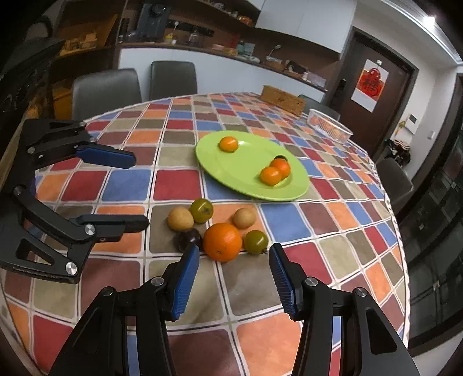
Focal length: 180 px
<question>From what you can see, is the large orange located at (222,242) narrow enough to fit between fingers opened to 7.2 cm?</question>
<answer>yes</answer>
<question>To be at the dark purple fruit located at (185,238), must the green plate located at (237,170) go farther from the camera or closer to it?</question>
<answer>closer</answer>
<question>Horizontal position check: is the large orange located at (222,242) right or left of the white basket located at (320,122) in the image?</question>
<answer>left</answer>
